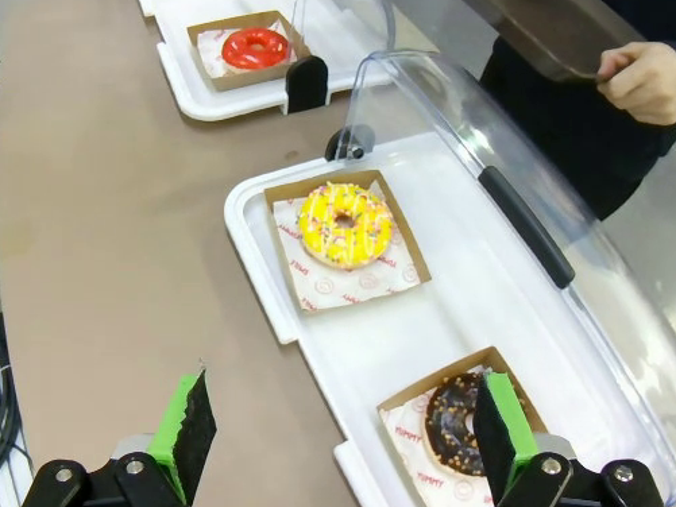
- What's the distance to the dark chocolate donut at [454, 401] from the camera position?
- 385 mm
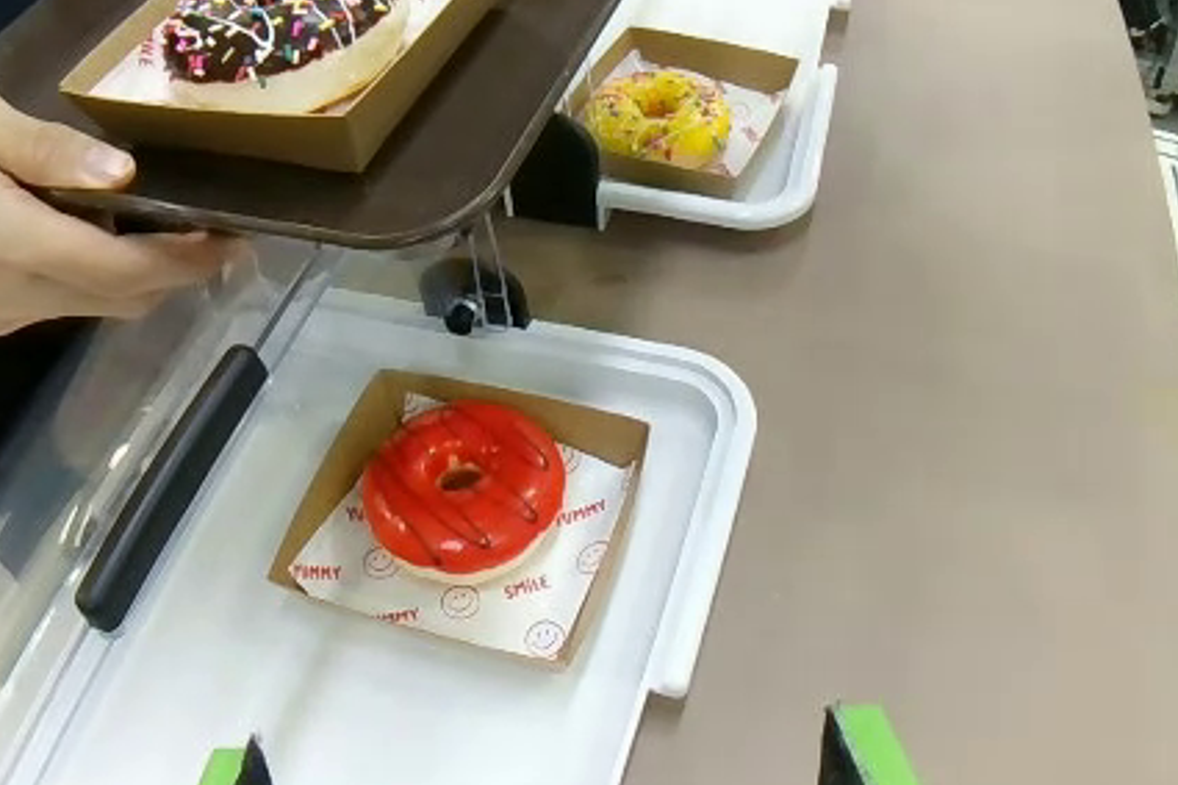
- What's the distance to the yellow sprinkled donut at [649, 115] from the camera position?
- 623 mm
